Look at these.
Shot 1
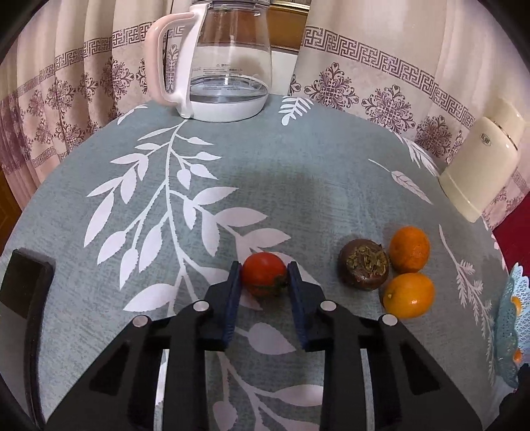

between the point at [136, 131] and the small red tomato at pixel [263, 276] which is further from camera the point at [136, 131]
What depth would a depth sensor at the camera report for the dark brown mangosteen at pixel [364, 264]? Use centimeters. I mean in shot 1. 12.4 centimeters
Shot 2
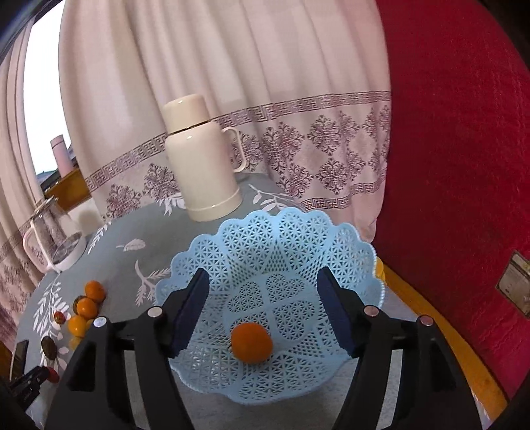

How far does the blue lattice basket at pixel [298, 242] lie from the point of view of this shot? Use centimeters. 24.5 centimeters
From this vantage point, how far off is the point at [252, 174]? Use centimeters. 55.9 centimeters
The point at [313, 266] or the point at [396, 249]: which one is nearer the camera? the point at [313, 266]
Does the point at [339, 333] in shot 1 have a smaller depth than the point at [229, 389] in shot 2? yep
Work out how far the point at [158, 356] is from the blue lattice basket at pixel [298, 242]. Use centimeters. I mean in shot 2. 21.1 centimeters
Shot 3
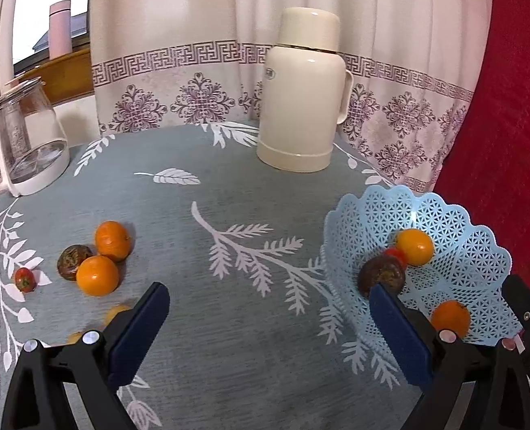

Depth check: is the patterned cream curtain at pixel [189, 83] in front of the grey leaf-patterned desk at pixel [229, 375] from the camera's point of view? nope
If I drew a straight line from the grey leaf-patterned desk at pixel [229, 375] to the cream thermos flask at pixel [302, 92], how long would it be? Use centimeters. 32.7 centimeters
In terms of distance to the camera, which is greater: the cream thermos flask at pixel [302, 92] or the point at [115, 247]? the cream thermos flask at pixel [302, 92]
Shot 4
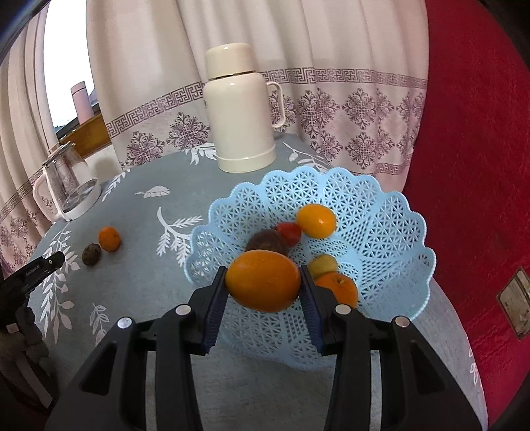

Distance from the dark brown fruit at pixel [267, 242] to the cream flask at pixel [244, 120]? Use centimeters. 23.7 centimeters
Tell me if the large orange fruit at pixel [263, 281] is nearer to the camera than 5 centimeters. nope
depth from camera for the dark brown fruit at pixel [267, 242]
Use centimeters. 19.2 centimeters
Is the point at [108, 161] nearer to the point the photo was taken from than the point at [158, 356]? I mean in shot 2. nope
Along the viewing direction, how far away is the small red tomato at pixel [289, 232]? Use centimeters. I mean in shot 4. 20.8 centimeters
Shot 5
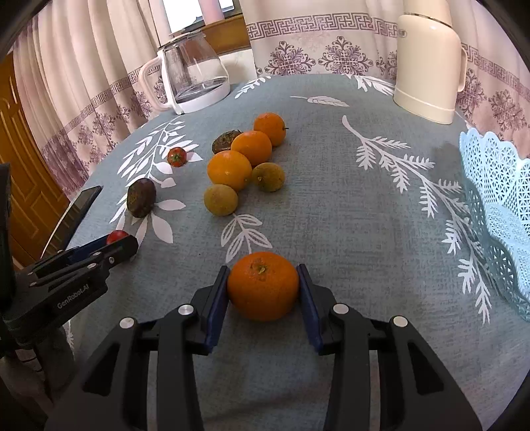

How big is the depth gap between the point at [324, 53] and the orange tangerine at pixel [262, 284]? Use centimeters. 29.6 centimeters
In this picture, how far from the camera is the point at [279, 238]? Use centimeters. 14.4 centimeters
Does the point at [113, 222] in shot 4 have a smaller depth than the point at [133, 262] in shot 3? nope
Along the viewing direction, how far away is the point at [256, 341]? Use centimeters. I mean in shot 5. 10.1 centimeters
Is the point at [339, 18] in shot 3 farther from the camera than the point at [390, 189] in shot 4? nope
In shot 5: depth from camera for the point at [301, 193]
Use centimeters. 16.8 centimeters
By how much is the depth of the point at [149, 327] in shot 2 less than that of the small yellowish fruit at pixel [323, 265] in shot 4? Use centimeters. 10.6 centimeters
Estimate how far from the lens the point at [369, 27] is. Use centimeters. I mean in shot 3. 41.7 centimeters
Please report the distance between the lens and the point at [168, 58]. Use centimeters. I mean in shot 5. 30.1 centimeters
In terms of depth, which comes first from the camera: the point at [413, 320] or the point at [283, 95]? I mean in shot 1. the point at [413, 320]
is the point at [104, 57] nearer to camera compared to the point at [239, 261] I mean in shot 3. nope
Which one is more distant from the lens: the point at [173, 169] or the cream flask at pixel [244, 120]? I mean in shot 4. the point at [173, 169]
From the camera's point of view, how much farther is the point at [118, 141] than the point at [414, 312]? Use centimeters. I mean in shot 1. 8.8 centimeters
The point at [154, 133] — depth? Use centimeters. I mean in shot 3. 45.1 centimeters
